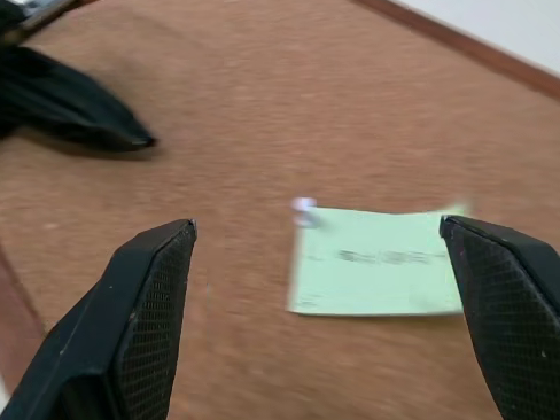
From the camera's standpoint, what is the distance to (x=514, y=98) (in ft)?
0.789

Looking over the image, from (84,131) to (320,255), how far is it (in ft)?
0.385

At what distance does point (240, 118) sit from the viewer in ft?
0.758

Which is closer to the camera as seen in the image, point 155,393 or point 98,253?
point 155,393

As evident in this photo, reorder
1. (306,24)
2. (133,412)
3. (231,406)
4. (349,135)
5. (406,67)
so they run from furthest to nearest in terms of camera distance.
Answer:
(306,24) > (406,67) > (349,135) > (231,406) > (133,412)

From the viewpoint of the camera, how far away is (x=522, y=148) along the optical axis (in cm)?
21.6

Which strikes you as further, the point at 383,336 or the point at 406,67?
the point at 406,67

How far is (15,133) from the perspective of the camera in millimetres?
226

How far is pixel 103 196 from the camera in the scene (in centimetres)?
19.9

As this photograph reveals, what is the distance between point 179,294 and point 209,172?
0.122 m

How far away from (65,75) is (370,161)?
0.146 meters

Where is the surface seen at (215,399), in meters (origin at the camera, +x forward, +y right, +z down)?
(0.147, -0.021, 0.061)

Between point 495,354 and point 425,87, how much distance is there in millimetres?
194

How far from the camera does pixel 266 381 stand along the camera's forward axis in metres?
0.150

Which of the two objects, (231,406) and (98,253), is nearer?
(231,406)

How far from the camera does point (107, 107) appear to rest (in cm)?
20.0

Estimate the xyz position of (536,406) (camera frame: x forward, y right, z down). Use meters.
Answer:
(0.069, 0.039, 0.030)

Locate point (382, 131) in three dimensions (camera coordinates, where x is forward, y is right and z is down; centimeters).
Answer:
(22.5, 5.1, -3.9)

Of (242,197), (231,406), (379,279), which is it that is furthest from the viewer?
(242,197)

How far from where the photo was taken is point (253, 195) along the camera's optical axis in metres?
0.199

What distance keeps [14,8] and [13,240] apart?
103 millimetres

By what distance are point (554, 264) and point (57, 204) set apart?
189 mm

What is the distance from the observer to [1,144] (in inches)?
8.72
